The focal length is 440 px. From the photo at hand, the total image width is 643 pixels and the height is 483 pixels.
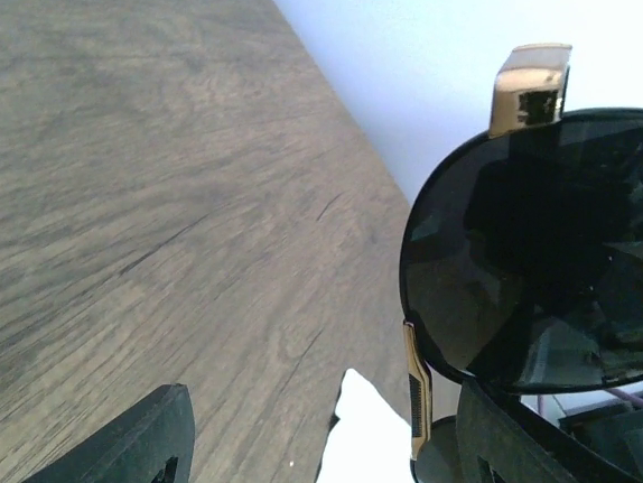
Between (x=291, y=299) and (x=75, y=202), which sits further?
(x=291, y=299)

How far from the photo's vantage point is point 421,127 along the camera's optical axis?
0.591 metres

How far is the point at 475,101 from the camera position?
558mm

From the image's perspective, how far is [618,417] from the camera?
1.074 ft

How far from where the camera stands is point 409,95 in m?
0.580

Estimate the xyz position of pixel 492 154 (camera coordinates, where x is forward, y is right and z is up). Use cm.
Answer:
(7.2, 2.8, 1.4)

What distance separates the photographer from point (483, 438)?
0.080 meters

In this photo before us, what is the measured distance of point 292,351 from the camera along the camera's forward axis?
10.56 inches

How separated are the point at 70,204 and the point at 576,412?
1.288ft

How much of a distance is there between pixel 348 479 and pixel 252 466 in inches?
2.87

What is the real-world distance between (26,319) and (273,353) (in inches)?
5.08

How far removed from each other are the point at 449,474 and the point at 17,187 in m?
0.194

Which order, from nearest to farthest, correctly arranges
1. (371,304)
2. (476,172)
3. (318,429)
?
(476,172)
(318,429)
(371,304)

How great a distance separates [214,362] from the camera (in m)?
0.219

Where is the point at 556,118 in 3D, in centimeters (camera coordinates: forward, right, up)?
(6.5, 3.5, 1.8)

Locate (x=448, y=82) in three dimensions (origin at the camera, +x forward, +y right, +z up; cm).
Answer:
(56.0, 16.2, 20.2)

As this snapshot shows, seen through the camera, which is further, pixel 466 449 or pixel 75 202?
pixel 75 202

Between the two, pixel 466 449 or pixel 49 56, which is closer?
pixel 466 449

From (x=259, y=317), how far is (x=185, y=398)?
16.9cm

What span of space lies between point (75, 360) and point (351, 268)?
24.0cm

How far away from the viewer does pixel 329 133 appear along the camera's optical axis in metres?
0.478

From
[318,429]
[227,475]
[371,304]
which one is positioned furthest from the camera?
[371,304]

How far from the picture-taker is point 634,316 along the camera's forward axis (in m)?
0.074
